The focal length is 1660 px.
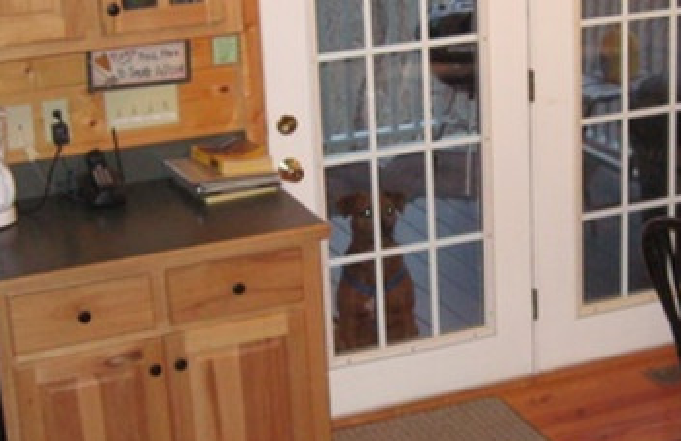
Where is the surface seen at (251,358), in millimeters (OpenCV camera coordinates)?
(-223, 350, 4229)

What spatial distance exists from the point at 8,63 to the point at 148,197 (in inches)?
20.0

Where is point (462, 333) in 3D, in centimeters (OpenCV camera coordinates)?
(38, 35, 521)

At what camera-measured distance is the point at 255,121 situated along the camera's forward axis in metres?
4.72

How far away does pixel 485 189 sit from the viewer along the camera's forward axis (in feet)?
16.8

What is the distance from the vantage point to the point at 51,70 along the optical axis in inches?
175

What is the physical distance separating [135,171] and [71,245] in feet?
1.81

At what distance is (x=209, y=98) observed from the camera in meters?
4.66

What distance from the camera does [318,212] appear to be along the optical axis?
16.3ft

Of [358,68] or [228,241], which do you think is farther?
[358,68]

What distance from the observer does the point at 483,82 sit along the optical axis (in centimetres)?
501

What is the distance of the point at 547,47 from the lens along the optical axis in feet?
16.5

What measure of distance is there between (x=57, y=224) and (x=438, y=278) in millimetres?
1356

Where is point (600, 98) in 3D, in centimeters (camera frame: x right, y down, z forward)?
(82, -39, 517)

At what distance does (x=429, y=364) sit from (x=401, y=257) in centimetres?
36

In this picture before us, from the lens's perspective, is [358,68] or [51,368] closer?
[51,368]

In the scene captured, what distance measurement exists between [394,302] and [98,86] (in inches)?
47.1

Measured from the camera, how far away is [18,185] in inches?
176

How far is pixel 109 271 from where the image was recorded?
400 centimetres

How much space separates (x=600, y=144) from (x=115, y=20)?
176 centimetres
